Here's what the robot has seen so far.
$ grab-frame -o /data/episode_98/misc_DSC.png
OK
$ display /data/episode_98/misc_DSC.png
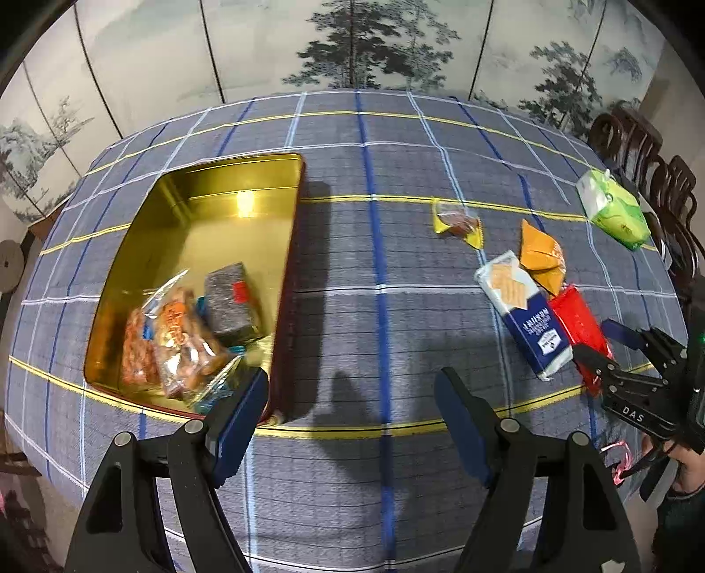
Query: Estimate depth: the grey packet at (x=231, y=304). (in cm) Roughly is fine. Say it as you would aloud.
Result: Eighteen centimetres.
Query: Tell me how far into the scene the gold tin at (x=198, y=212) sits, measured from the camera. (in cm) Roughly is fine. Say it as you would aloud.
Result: Twenty-six centimetres.
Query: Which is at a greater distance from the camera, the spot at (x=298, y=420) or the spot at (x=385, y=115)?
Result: The spot at (x=385, y=115).
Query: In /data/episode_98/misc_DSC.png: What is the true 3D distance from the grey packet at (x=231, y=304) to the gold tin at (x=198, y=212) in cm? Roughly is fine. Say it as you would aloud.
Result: Sixteen centimetres.
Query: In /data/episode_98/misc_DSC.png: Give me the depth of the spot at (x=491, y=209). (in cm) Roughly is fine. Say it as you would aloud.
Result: Twenty-seven centimetres.
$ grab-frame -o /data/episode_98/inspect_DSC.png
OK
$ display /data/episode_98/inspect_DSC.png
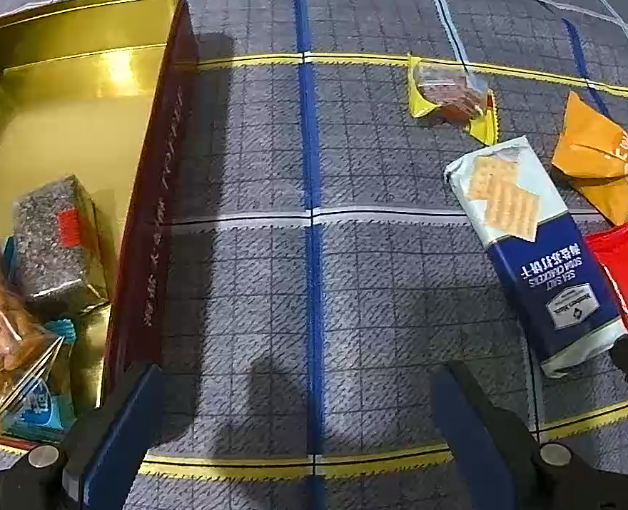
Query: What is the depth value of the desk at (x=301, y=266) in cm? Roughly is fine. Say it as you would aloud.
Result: Nineteen centimetres.
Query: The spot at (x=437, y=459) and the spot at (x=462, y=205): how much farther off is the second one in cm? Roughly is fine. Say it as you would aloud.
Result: Four centimetres.
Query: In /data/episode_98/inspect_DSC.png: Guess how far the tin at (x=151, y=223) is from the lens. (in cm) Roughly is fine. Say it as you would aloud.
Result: Seventeen centimetres.
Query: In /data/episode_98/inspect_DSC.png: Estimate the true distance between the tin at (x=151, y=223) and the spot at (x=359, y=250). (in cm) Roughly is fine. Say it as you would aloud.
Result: Nine centimetres.
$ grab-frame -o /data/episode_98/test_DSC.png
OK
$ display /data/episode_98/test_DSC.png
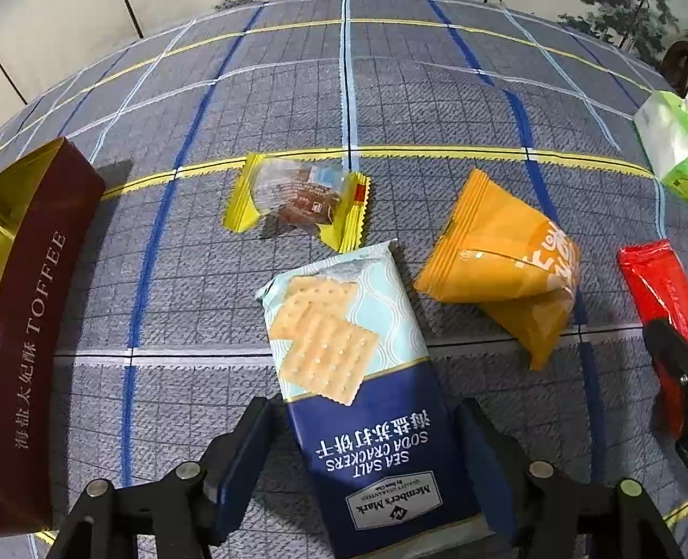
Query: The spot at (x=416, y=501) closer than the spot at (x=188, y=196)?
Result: Yes.
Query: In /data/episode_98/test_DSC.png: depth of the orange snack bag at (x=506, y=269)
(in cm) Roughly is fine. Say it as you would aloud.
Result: Eleven centimetres.
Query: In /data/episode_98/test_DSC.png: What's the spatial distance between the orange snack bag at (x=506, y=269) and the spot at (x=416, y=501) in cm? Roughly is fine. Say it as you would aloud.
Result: Eight centimetres.
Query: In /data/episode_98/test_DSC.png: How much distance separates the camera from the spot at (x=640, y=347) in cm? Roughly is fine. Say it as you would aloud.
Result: Twelve centimetres.
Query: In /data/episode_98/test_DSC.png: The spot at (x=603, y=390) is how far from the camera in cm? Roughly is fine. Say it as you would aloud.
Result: Eleven centimetres.
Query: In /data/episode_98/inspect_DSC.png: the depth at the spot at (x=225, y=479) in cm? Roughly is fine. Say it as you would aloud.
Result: Sixteen centimetres.
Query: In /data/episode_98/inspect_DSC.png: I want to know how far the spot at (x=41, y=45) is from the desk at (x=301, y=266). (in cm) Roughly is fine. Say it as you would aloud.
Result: Twenty-three centimetres.
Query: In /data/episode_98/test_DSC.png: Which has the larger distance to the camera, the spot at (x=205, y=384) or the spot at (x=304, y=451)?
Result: The spot at (x=205, y=384).
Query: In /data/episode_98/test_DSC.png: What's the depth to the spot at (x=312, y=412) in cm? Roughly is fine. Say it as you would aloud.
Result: Ten centimetres.
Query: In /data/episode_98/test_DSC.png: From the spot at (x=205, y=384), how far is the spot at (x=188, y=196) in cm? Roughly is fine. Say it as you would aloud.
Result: Ten centimetres.
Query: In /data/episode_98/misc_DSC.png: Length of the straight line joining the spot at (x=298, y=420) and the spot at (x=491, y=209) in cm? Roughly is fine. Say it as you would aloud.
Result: Twenty-nine centimetres.
